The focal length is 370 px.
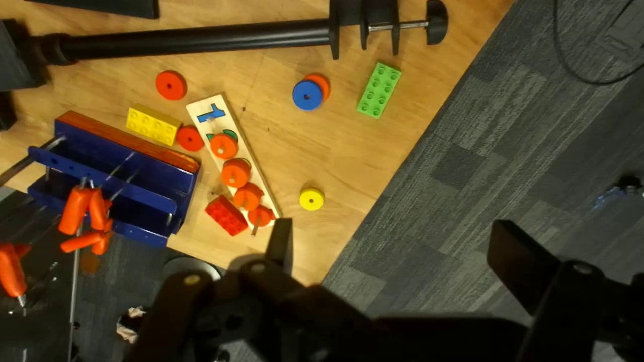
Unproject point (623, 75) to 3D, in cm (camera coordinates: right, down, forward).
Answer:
(99.3, -35.7, 122.5)

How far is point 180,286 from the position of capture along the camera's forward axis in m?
0.103

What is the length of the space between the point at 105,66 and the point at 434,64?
0.418 m

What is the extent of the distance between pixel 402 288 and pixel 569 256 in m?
0.765

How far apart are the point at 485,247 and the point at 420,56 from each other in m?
1.467

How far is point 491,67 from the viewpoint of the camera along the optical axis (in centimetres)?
125.3

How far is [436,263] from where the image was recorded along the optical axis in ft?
5.816

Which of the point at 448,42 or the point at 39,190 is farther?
the point at 39,190

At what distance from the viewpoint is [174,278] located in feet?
0.351

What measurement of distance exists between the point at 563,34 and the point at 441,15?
1.090 metres

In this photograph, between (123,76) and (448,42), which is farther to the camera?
(123,76)

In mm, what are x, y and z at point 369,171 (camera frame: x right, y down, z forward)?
(66, -17, 533)

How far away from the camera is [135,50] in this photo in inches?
17.28

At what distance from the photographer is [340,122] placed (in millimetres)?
495

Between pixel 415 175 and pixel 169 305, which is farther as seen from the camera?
pixel 415 175

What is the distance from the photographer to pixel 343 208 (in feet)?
1.882

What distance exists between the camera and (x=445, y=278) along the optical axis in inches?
71.59
